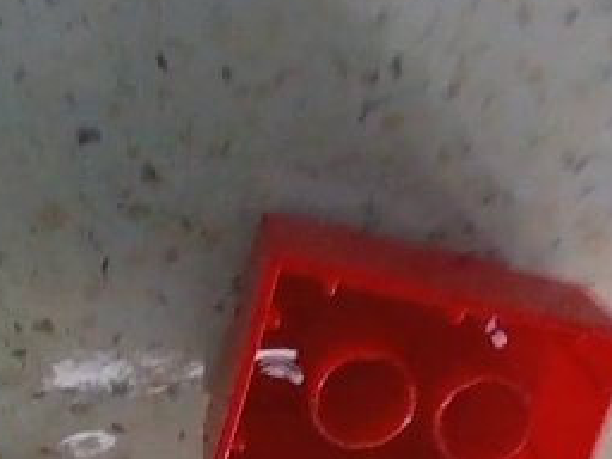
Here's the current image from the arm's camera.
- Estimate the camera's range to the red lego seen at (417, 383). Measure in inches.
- Approximately 4.6 in.
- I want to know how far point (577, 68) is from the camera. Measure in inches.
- Approximately 5.0 in.
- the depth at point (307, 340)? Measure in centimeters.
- Approximately 11.4 cm.
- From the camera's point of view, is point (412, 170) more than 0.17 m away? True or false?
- False.
